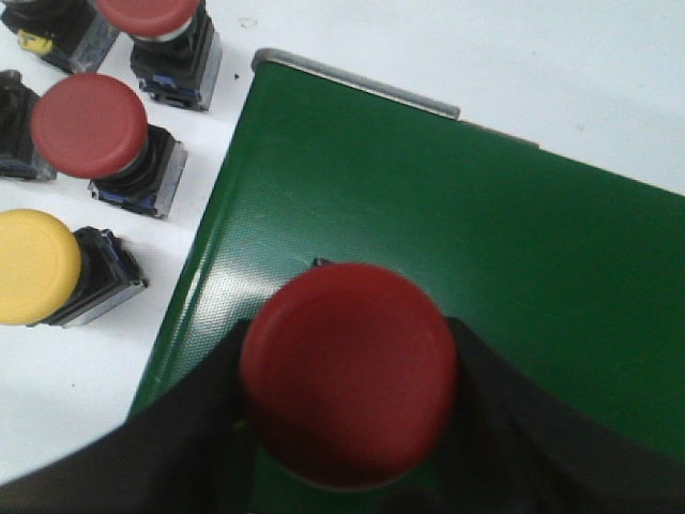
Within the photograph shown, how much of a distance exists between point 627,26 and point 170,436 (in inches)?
12.63

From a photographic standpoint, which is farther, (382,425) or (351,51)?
(351,51)

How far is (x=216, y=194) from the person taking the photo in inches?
7.57

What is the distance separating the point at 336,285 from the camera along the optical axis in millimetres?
94

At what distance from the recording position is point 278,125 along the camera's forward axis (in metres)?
0.195

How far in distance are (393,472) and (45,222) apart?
0.475ft

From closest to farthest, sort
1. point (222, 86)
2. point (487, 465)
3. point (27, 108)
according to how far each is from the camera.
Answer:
point (487, 465)
point (27, 108)
point (222, 86)

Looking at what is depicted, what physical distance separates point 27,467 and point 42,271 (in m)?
0.114

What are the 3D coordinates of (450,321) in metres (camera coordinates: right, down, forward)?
(0.022, 0.018, 0.108)

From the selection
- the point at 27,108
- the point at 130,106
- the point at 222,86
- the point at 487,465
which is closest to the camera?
the point at 487,465

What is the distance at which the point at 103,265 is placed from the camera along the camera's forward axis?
8.26 inches

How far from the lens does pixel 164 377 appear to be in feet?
0.578

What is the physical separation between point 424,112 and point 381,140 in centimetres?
2.0

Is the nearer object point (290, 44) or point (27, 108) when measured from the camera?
point (27, 108)

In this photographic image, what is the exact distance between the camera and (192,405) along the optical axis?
76mm

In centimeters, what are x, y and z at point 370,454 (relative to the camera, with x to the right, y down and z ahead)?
(0.5, 3.6, 8.7)

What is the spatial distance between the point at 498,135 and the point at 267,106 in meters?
0.088

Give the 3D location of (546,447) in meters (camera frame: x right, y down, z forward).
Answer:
(0.024, 0.026, 0.064)

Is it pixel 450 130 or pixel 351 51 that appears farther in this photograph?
pixel 351 51

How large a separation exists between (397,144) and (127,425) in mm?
147

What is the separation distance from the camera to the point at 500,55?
0.934 ft

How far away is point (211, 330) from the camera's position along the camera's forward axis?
0.180 metres

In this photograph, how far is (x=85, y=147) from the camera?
0.181 metres
